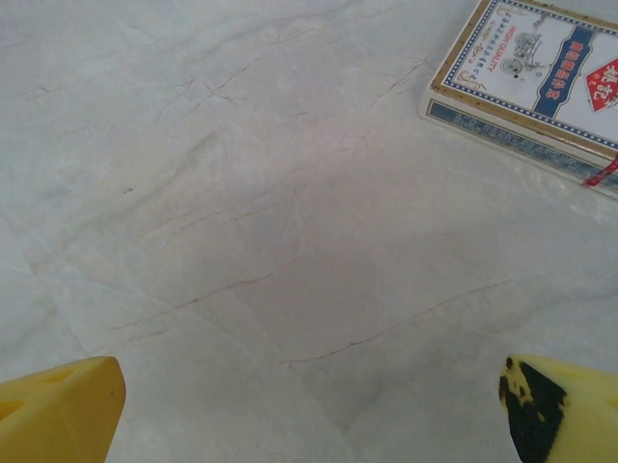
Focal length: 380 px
> Distance from the jaw tips to the small blue-and-white printed box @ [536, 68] along the approach axis?
4in more.
> left or right to line up w/ the small blue-and-white printed box?
The answer is right.
